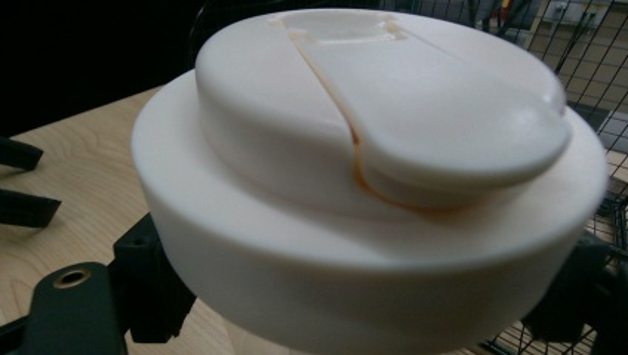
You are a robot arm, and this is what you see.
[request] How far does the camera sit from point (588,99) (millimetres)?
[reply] It's 1237 millimetres away.
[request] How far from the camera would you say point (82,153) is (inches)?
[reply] Roughly 13.1 inches from the viewpoint.
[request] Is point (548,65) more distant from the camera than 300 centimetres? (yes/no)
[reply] no
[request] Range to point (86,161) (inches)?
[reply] Roughly 12.7 inches.
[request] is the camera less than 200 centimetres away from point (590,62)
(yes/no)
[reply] yes
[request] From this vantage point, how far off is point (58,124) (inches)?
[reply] Maybe 14.8 inches.
